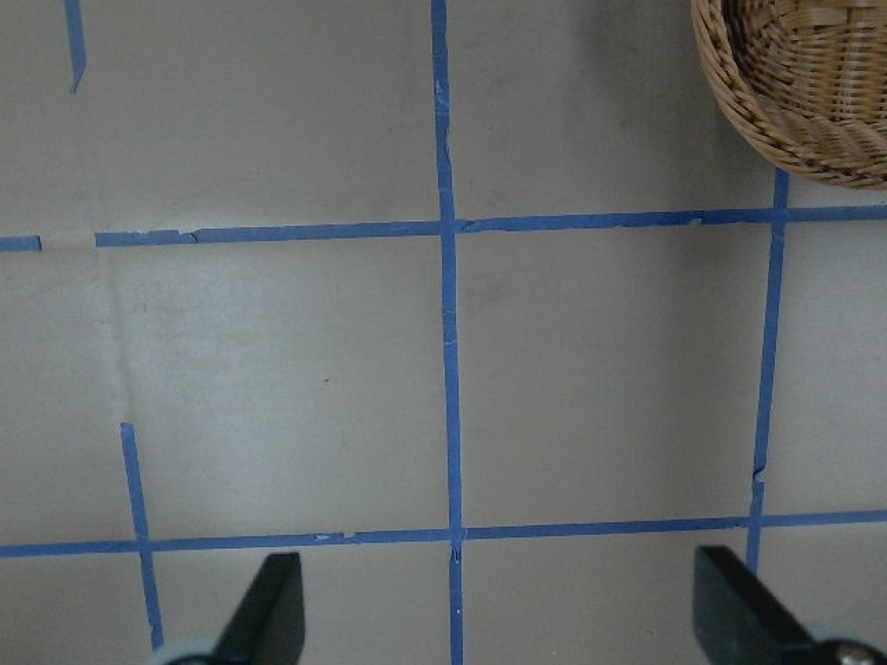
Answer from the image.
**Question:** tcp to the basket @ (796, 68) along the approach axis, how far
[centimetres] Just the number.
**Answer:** 28.8

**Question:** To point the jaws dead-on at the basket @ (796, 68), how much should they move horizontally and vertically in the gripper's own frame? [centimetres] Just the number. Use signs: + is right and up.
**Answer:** [21.8, 20.2]

